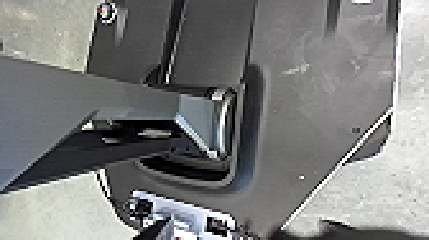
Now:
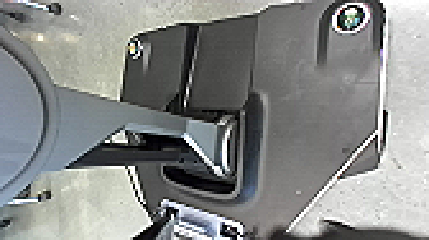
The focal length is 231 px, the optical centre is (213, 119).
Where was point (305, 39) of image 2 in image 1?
[313, 7]
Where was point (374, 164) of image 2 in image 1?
[377, 149]
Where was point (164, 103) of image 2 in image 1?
[143, 75]
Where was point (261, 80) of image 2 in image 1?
[261, 51]
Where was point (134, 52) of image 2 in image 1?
[106, 16]
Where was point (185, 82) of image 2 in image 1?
[169, 53]
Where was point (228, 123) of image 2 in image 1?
[225, 96]
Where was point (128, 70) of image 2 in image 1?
[97, 36]
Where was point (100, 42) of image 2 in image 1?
[63, 14]
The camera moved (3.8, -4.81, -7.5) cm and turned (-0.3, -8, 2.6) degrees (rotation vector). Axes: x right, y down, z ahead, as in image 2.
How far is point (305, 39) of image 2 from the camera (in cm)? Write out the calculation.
In image 1: (313, 7)
Lens distortion: small
Without the rotation = (313, 7) rotated by (0.3, 8, -2.6) degrees = (349, -8)
Parallax in y = -8 - 39 = -47 px
Pixels from centre = -8 - 119 = -127 px
Depth = (focal length × move down - pixels from centre × move ahead) / parallax = (231 × (-4.81) - (-127) × (-7.5)) / (-47) = (-1111.11 - 952.5) / (-47) = -2063.61 / (-47) = 43.9 cm
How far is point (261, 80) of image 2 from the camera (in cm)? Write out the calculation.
In image 1: (261, 51)
Lens distortion: small
Without the rotation = (261, 51) rotated by (0.3, 8, -2.6) degrees = (293, 44)
Parallax in y = 44 - 80 = -36 px
Pixels from centre = 44 - 119 = -75 px
Depth = (focal length × move down - pixels from centre × move ahead) / parallax = (231 × (-4.81) - (-75) × (-7.5)) / (-36) = (-1111.11 - 562.5) / (-36) = -1673.61 / (-36) = 46.5 cm
